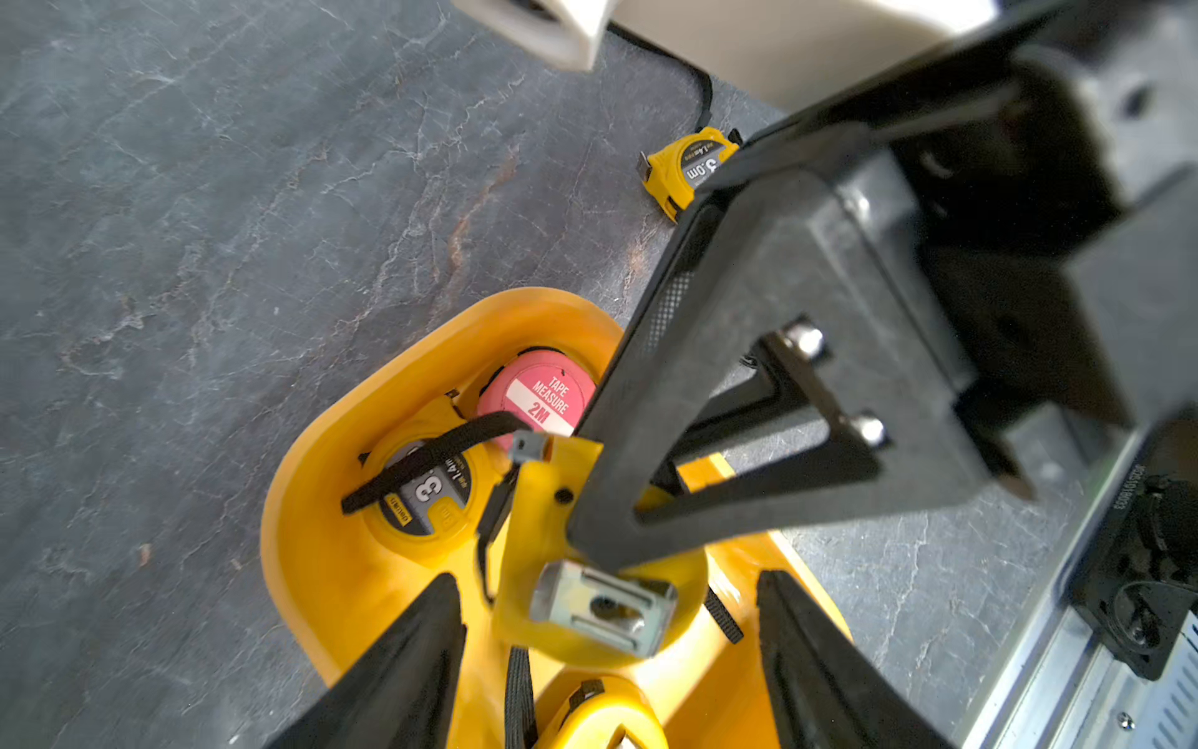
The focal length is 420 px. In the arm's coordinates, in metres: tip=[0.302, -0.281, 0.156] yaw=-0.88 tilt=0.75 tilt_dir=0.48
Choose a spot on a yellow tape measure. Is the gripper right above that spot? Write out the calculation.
Yellow tape measure: pixel (558, 518)
Spot straight below the gripper: (605, 598)
Gap right in the picture ~ -0.012 m
Gap up in the picture ~ 0.017 m
Picture right, in the arm's axes = (cos(yaw), sin(yaw)) = (cos(-0.88), sin(-0.88)) = (0.637, -0.771)
Picture up, in the arm's axes = (-sin(yaw), cos(yaw)) = (0.771, 0.637)
Move = gap right * picture right + gap up * picture up = -0.012 * (0.637, -0.771) + 0.017 * (0.771, 0.637) = (0.005, 0.020) m
New position = tip + move = (0.302, -0.281) + (0.005, 0.020) = (0.307, -0.261) m
Distance to move = sqrt(0.005**2 + 0.020**2) = 0.021 m
Lined up (within 0.02 m)? 0.021 >= 0.02, so no
